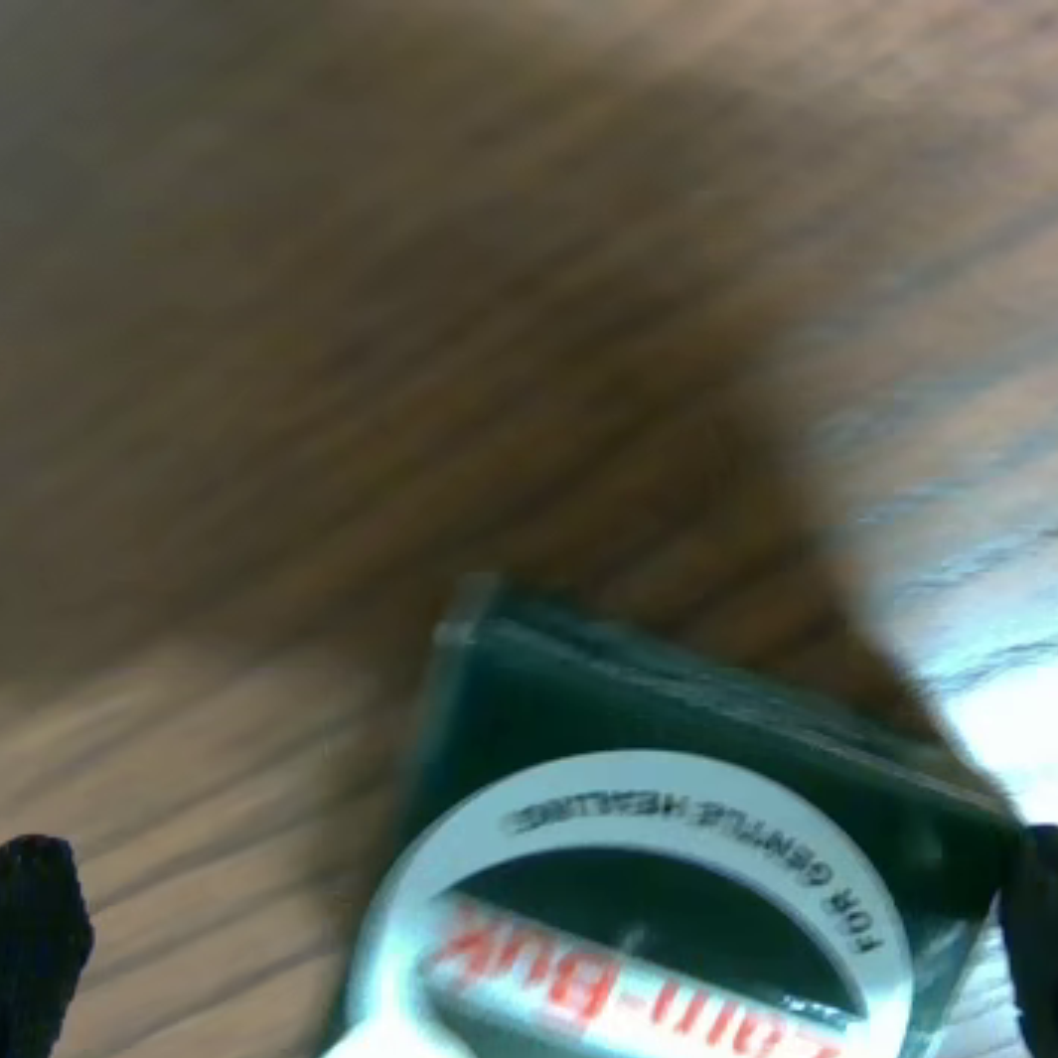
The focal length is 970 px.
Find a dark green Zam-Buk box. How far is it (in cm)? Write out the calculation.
Position in the image: (686, 892)
Edges: (404, 826), (956, 985)
Span in pixels = √((956 - 404)² + (985 - 826)²) = 574 px
Physical span ≈ 5.9 cm
Distance = focal length × physical span / span in pixels = 970 × 5.9 / 574 = 10.0 cm
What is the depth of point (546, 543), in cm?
12.1
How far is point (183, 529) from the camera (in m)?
0.127
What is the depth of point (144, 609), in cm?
13.1
